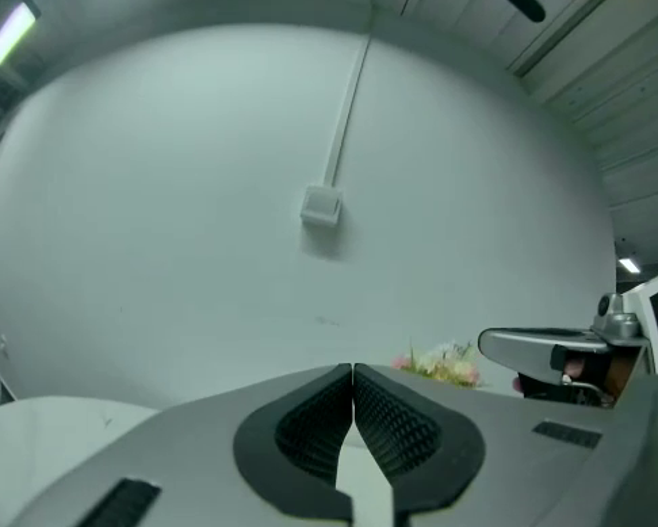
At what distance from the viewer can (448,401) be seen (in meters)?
0.06

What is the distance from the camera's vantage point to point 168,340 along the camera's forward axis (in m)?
0.44

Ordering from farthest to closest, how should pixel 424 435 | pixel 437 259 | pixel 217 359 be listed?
1. pixel 437 259
2. pixel 217 359
3. pixel 424 435

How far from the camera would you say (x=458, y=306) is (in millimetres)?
500

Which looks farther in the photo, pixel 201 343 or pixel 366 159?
pixel 366 159

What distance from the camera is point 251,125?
510 mm

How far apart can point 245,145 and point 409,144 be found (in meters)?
0.47

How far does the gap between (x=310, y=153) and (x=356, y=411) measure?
1.845 ft

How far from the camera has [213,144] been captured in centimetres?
50.0

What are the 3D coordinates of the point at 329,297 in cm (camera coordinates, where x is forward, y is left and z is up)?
(48.1, -0.1, -8.0)

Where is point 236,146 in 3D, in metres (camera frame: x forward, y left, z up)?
(0.502, 0.261, 0.319)

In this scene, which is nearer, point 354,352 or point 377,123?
point 354,352

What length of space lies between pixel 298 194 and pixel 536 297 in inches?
34.74

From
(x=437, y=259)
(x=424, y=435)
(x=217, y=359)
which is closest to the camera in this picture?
(x=424, y=435)

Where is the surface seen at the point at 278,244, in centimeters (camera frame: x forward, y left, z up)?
(48.5, 12.2, 4.5)

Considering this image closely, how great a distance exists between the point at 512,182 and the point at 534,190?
146 millimetres

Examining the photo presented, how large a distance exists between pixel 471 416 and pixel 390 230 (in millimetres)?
491

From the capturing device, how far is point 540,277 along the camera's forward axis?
0.53m

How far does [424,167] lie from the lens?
53.0 cm

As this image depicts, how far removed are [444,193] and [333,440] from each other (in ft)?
2.08

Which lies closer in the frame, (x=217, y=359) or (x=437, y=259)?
(x=217, y=359)

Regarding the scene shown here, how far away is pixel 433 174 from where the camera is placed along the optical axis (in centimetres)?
53.1

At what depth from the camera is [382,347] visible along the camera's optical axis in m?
0.47
